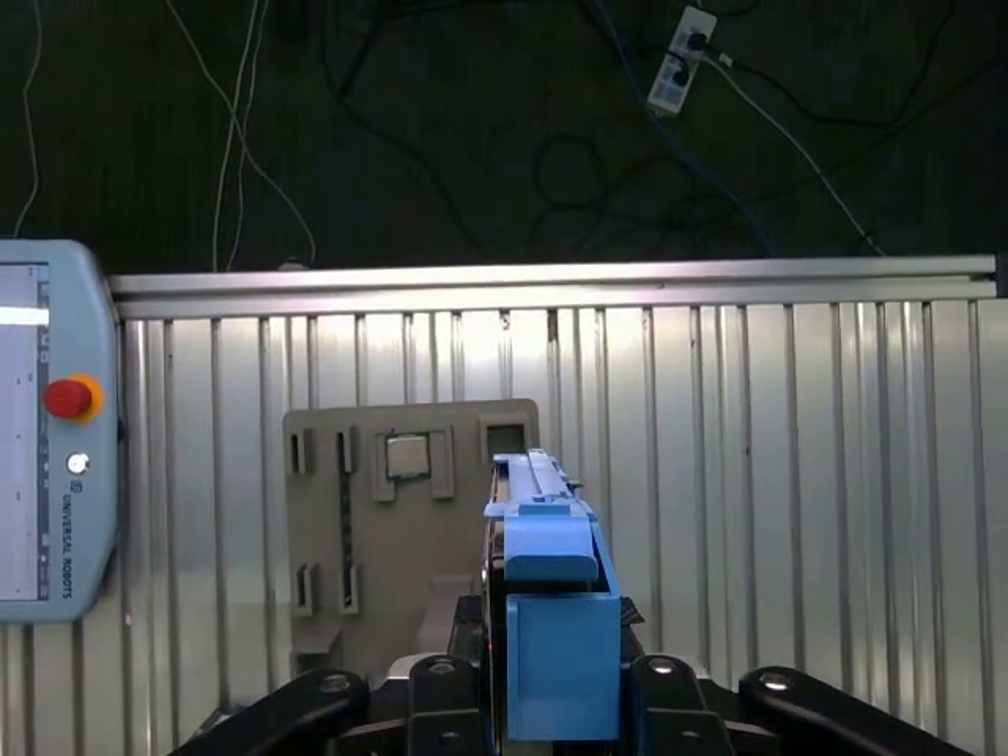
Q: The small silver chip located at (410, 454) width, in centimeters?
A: 3.4 cm
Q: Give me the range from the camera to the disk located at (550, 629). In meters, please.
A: 0.114 m
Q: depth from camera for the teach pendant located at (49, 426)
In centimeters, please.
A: 47.9 cm
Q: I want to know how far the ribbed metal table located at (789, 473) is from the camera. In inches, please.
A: 20.7 in
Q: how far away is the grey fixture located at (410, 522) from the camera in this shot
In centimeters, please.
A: 50.7 cm
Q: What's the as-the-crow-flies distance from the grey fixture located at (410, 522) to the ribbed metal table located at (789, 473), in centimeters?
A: 32.0 cm
